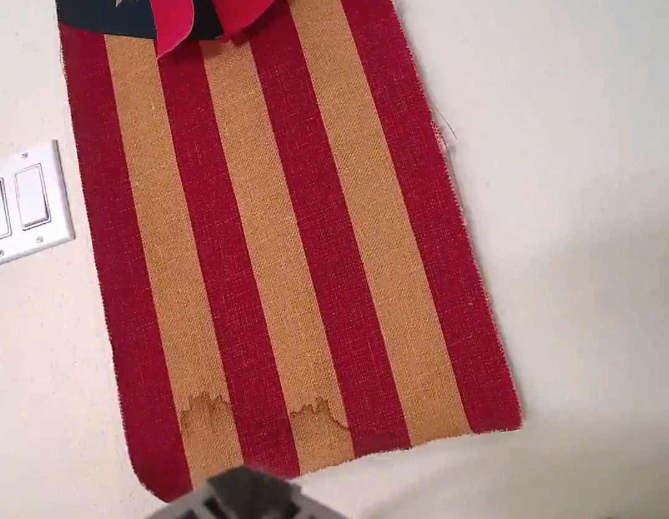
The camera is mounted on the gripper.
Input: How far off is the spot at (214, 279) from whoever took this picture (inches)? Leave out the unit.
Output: 22
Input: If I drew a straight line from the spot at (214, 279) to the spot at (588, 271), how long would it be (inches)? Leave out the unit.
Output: 13
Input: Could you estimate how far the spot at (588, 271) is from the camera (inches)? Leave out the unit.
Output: 22
